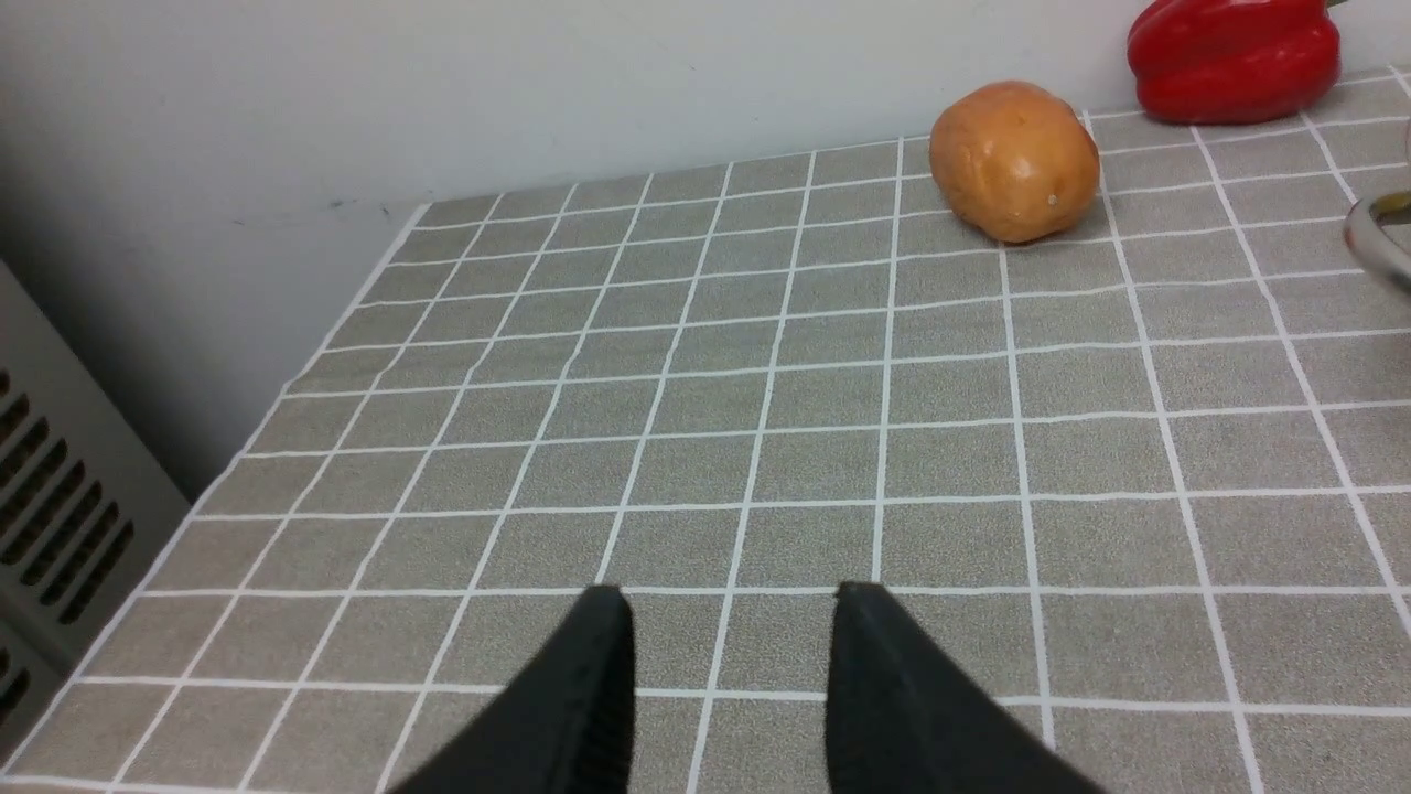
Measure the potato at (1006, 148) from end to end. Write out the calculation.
Actual size ≈ 7.3 cm
Edges: (974, 92), (1055, 233)
Apparent size = √((1055 − 974)² + (233 − 92)²) = 163 px
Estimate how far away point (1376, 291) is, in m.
0.36
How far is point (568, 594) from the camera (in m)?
0.33
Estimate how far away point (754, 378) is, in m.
0.40
